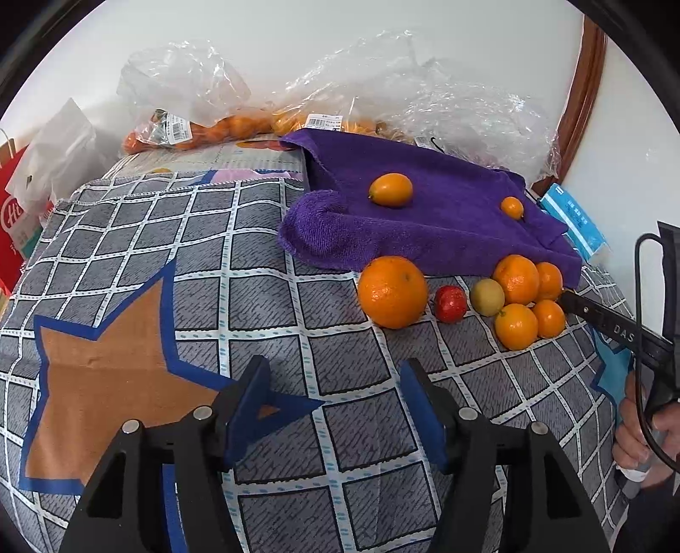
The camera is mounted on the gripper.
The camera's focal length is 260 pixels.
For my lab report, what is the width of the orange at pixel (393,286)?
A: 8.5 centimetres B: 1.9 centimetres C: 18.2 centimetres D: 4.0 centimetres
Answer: D: 4.0 centimetres
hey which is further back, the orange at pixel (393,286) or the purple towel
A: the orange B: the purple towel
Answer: B: the purple towel
